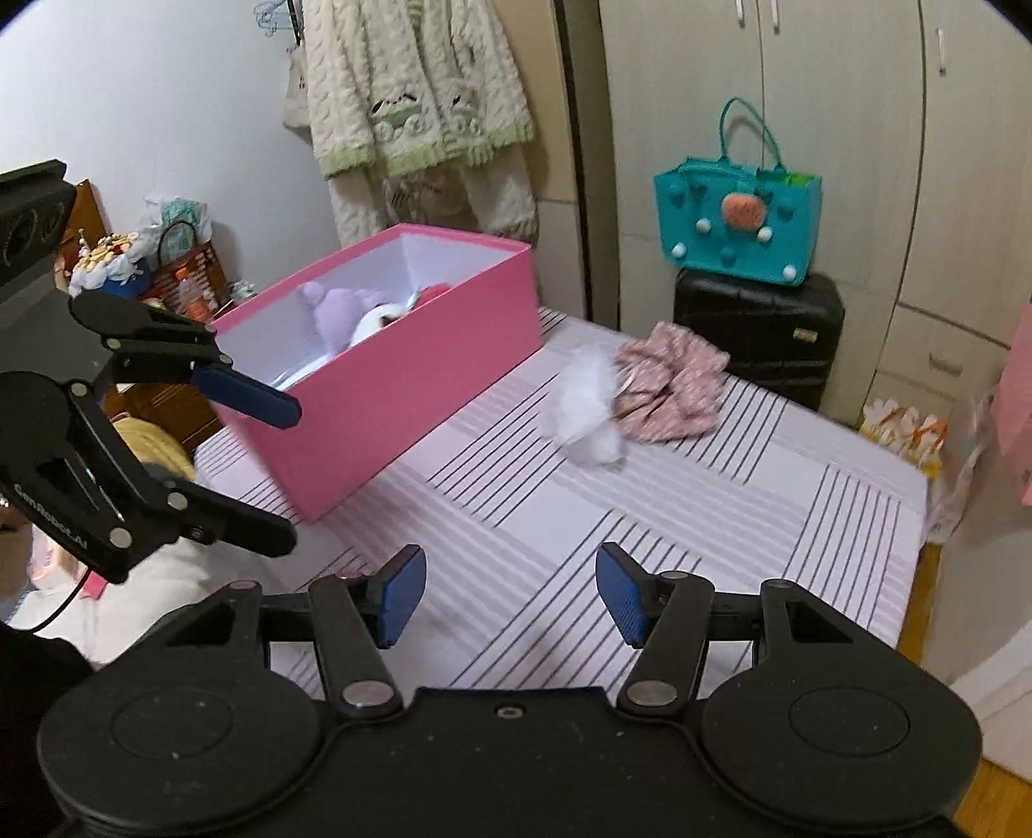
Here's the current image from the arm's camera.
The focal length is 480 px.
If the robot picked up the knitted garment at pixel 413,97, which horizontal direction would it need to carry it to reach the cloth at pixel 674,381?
right
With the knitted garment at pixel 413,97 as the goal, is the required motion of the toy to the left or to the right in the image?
left
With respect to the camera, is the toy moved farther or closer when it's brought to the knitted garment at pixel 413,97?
farther
